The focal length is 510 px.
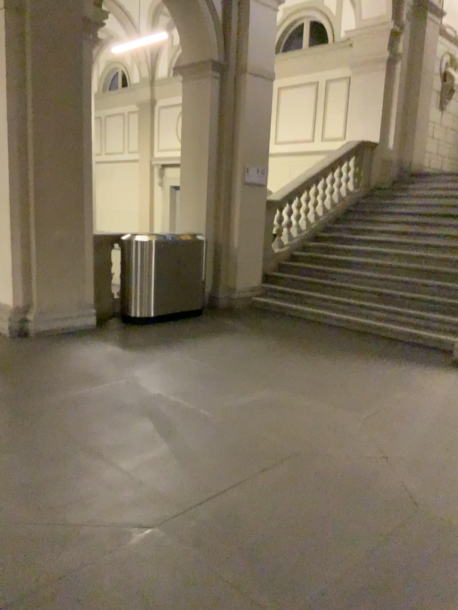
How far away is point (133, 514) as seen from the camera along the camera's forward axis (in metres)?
2.27

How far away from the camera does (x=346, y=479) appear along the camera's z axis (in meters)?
2.66

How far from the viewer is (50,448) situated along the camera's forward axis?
9.32ft

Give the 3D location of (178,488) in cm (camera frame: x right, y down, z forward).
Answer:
(-24, 94, 250)

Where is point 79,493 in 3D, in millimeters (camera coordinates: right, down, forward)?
(-709, 926, 2414)

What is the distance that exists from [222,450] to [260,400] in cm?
83

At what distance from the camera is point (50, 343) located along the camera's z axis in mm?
4867

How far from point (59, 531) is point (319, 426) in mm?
1752

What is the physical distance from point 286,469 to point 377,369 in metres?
2.04

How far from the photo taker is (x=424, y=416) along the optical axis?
11.5ft

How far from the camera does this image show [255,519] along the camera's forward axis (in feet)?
7.45

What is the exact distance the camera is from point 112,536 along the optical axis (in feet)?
6.96

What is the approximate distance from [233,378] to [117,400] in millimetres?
995

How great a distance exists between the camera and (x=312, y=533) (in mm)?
2189

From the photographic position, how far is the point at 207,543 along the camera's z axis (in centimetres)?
210

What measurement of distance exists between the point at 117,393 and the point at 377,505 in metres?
2.00

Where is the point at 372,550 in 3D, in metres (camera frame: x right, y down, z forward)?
(0.60, 1.04, 2.11)
